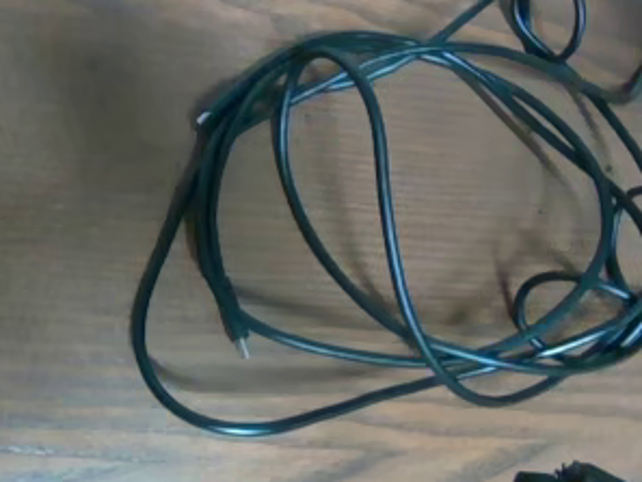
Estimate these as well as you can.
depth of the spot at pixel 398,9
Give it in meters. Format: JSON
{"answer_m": 0.348}
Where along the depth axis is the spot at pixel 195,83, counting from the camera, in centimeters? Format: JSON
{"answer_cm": 29.4}
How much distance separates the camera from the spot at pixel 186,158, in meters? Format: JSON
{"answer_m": 0.285}
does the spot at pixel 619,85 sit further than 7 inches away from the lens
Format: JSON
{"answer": true}
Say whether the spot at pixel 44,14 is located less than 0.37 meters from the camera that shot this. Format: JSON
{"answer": true}
